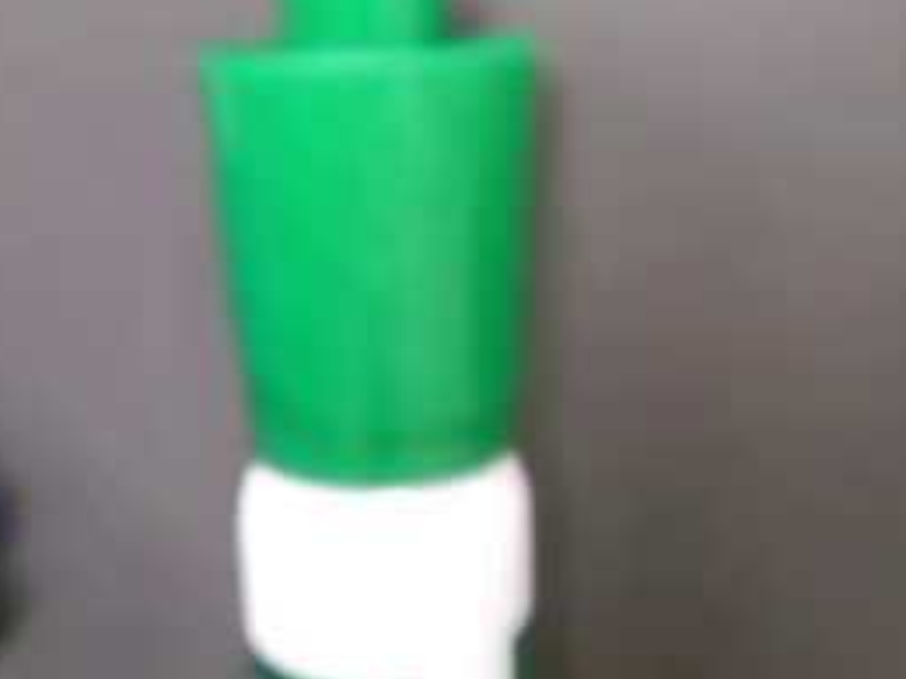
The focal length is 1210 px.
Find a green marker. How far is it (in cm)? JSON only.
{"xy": [372, 131], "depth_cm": 6.3}
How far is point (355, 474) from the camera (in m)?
0.068
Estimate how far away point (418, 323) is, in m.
0.066
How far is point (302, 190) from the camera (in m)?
0.064
